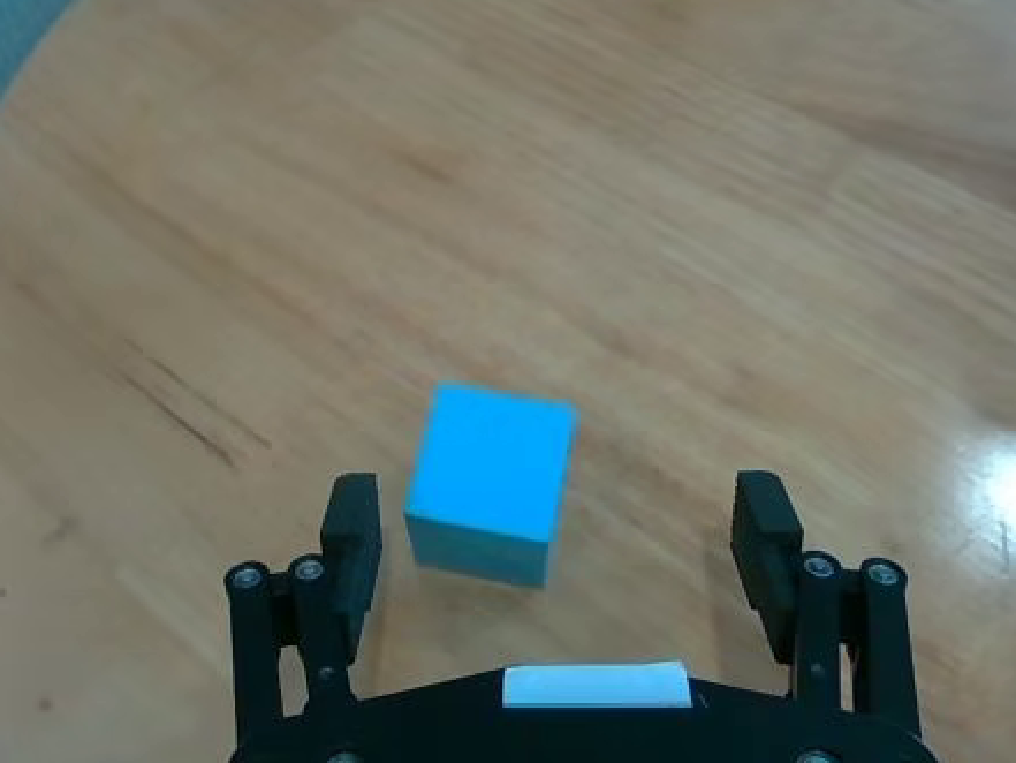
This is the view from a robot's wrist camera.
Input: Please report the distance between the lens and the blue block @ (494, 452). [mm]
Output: 185 millimeters
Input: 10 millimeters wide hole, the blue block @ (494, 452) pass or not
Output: No
